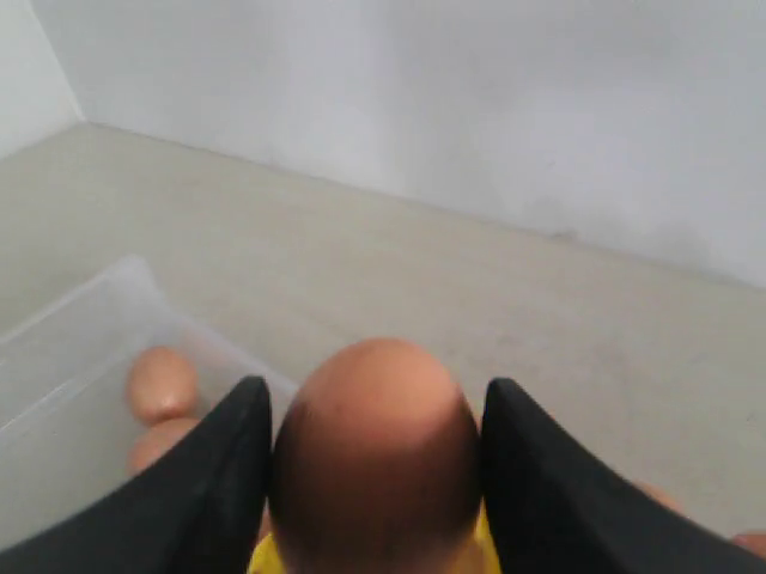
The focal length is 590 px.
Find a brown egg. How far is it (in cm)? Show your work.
Position in the image: (163, 394)
Edges: (127, 385), (196, 385)
Size in the image = 196 − 127 = 69 px
Physical size ≈ 4.2 cm
Distance = focal length × physical size ÷ size in the image = 590 × 4.2 ÷ 69 = 35.9 cm
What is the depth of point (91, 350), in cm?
45.8
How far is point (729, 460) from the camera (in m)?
0.31
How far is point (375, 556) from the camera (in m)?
0.09
